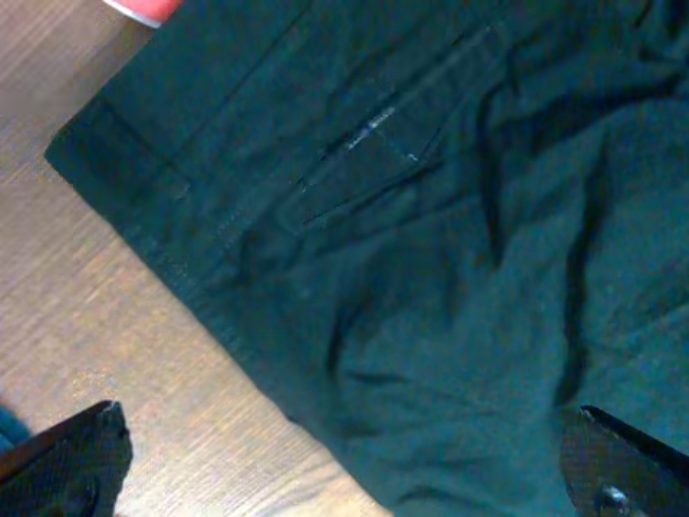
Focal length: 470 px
Point (27, 280) is at a depth of 24.6 cm.
Between point (56, 249) and point (406, 397), the distance is 20.2 cm.
Between point (27, 280) and point (646, 204), the distance is 32.5 cm.
The real-world distance between point (299, 476) and point (154, 342) is approximately 11.4 cm.
Of point (299, 476) and point (646, 204), the one farther from the camera is point (299, 476).
The image puts point (406, 397) at a depth of 25.0 cm.
The z-distance from the camera to point (101, 173) is 22.3 cm.
The camera sees point (154, 342) at a depth of 25.6 cm.
